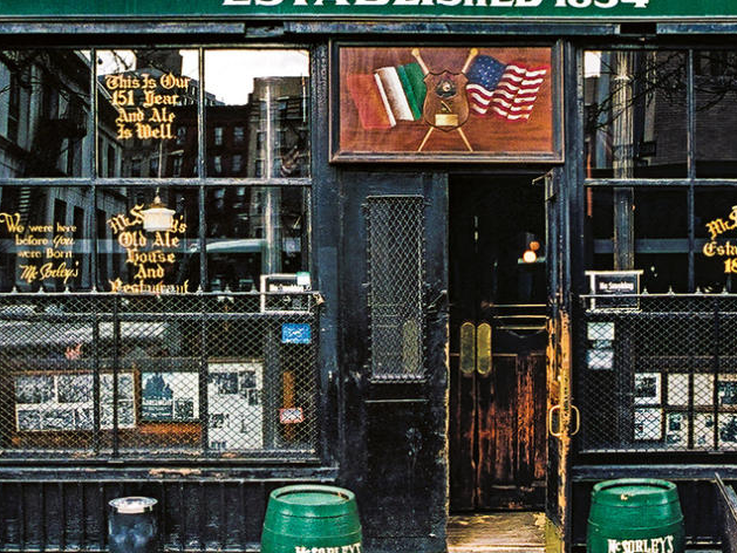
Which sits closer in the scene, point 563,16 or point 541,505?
point 563,16

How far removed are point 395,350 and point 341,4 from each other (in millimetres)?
2388

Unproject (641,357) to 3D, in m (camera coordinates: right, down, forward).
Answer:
(1.88, 0.56, 6.78)

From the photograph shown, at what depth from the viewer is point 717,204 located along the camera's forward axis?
6.76 meters

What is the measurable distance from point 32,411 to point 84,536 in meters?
0.92

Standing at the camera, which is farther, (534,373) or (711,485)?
(534,373)

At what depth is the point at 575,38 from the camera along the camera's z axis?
22.1ft

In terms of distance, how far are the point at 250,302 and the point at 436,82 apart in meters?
1.98

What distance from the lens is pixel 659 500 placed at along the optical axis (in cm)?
599

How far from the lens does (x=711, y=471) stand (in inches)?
265

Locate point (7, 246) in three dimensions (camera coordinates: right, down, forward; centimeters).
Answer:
(-248, -21, 695)

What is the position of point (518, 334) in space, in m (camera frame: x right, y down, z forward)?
(1.21, 0.47, 7.94)

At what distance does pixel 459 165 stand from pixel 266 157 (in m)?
1.34

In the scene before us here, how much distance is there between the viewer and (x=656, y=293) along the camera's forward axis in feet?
22.3

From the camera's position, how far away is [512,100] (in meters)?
6.75

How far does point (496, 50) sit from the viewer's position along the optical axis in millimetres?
6776

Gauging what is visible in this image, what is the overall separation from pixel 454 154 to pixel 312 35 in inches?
49.7

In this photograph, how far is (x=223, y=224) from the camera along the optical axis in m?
6.87

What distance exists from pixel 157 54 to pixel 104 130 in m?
0.64

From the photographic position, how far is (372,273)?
6800 millimetres
